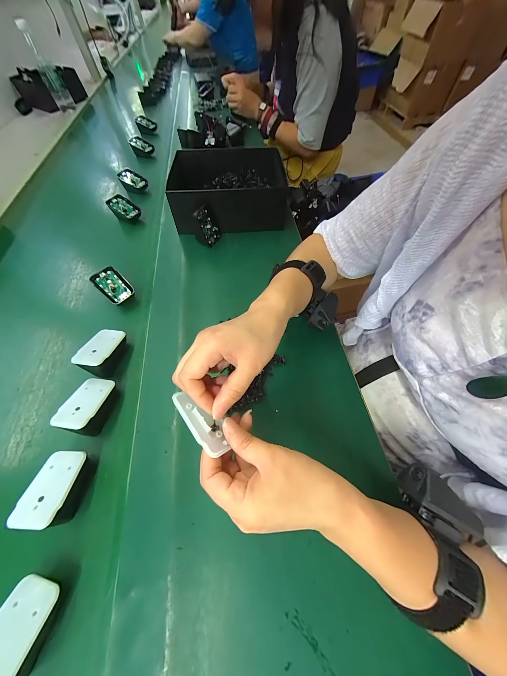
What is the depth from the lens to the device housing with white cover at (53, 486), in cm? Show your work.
Opposite edges: (85, 452), (30, 530)
Real span across the line of sight ≈ 10.3 cm
Span in pixels = √((85 − 30)² + (530 − 452)²) = 95 px
Focal length ≈ 230 px
Depth = focal length × real span / span in pixels = 230 × 10.3 / 95 = 24.9 cm
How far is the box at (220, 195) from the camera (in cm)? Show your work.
Opposite edges: (165, 193), (288, 193)
Real span across the line of sight ≈ 27.5 cm
Span in pixels = 288 − 165 = 123 px
Depth = focal length × real span / span in pixels = 230 × 27.5 / 123 = 51.4 cm
